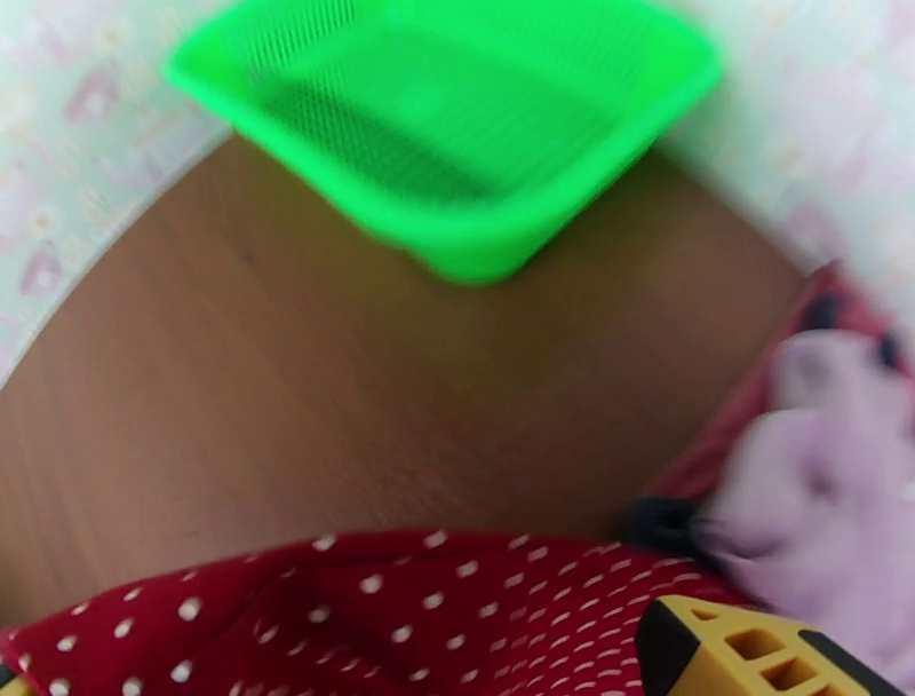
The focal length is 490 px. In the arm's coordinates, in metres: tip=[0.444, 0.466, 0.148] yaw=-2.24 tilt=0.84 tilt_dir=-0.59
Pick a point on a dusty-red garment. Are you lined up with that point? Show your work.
Dusty-red garment: at (731, 429)
Going straight down, the gripper lands at: (476, 583)
Gap right in the picture ≈ 0.136 m
Gap up in the picture ≈ 0.065 m
Picture right, in the arm's axes = (cos(yaw), sin(yaw)) = (cos(-2.24), sin(-2.24)) = (-0.620, -0.784)
Picture up, in the arm's axes = (-sin(yaw), cos(yaw)) = (0.784, -0.620)
Move = gap right · picture right + gap up · picture up = 0.136 · (-0.620, -0.784) + 0.065 · (0.784, -0.620) = (-0.033, -0.147) m
New position = tip + move = (0.444, 0.466) + (-0.033, -0.147) = (0.411, 0.319) m
Distance to move = √((-0.033)² + (-0.147)²) = 0.151 m
Lined up (within 0.02 m)? 0.151 ≥ 0.02, so no
